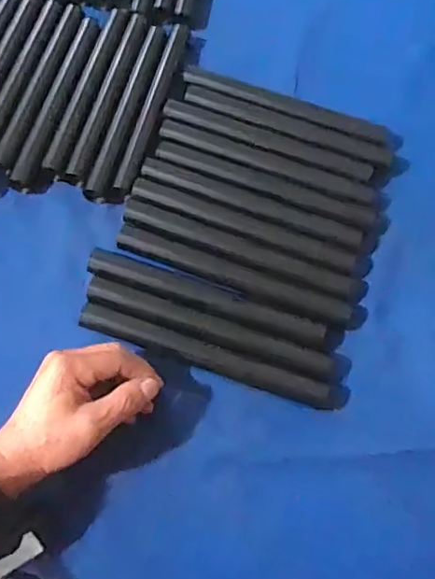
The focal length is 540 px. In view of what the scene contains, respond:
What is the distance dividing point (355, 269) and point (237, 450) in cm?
19.2

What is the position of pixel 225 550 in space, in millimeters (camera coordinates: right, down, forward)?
(6, 205, 429)

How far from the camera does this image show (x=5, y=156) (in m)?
0.542

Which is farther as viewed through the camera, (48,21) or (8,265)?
(48,21)

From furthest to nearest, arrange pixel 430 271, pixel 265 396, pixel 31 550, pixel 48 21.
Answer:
pixel 48 21, pixel 430 271, pixel 265 396, pixel 31 550

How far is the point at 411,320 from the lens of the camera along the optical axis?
50.4cm

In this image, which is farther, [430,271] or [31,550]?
[430,271]

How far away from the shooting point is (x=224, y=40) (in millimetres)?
632

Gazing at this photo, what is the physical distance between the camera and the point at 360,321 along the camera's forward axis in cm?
50.2

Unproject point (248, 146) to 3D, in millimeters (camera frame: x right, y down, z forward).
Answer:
(32, -150, 570)

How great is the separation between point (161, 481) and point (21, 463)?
11.6 centimetres

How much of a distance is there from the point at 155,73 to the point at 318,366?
36.2cm

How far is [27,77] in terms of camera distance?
57.8cm

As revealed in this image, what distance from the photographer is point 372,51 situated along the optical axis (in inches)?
25.39

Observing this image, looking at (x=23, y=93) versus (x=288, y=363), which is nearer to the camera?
(x=288, y=363)

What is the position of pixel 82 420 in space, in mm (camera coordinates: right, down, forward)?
(-97, 94, 385)

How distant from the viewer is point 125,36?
0.610 metres

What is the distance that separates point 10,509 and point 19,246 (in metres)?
0.247

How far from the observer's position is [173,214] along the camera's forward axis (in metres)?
0.532

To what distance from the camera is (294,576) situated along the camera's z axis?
0.417 m

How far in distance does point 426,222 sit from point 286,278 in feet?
0.510

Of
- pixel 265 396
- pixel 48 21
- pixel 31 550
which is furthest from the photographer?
pixel 48 21

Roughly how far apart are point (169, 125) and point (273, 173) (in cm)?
11.8
